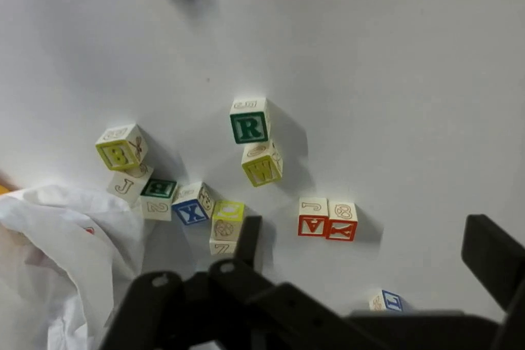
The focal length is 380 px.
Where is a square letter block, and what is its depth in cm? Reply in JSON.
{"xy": [121, 146], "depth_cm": 33.5}
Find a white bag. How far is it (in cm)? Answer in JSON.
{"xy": [56, 238], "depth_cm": 30.4}
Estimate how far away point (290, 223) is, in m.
0.43
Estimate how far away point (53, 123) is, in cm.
35.5
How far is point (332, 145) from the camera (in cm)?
36.8
